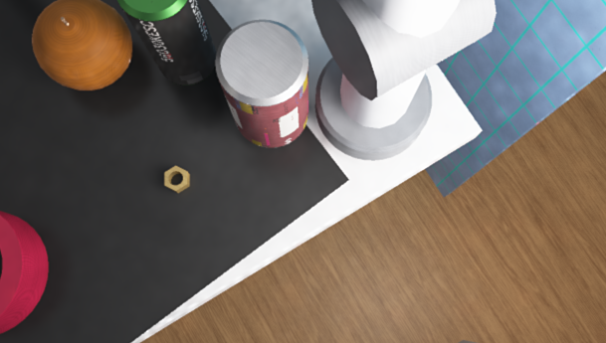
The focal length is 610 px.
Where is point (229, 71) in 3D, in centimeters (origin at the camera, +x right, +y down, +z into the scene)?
(-5.1, -7.0, 42.9)

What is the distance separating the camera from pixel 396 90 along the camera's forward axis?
1.391ft

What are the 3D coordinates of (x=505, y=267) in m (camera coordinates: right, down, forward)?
(0.411, 0.196, 1.213)

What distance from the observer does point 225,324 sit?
119.4cm

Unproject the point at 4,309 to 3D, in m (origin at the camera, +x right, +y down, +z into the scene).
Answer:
(-0.223, 0.104, 0.467)

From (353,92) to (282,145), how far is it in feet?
0.338

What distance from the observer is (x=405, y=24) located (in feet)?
1.069

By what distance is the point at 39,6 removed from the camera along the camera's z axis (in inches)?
22.57

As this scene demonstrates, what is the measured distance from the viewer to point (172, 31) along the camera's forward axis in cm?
44.9

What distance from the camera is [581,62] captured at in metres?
0.591

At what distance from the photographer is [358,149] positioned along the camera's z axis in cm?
51.0

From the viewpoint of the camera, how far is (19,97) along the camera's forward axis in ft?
1.818

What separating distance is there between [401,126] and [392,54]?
0.581 ft

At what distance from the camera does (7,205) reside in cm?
53.3
